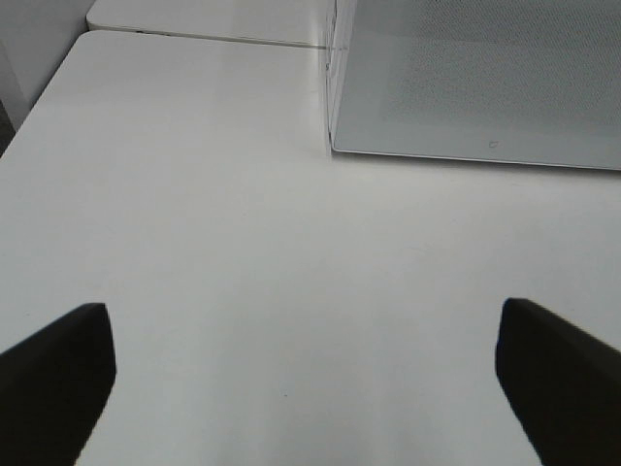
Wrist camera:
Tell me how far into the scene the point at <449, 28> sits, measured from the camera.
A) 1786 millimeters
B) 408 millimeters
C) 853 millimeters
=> B
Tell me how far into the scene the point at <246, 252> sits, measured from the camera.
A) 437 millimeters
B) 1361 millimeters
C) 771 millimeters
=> A
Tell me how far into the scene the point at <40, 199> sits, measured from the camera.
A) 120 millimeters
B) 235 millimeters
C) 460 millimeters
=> C
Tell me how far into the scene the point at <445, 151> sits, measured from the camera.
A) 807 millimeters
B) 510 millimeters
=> B
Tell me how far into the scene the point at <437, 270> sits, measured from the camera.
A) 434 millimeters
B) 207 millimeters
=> A
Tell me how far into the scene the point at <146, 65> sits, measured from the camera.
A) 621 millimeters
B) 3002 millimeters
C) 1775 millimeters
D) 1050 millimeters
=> A
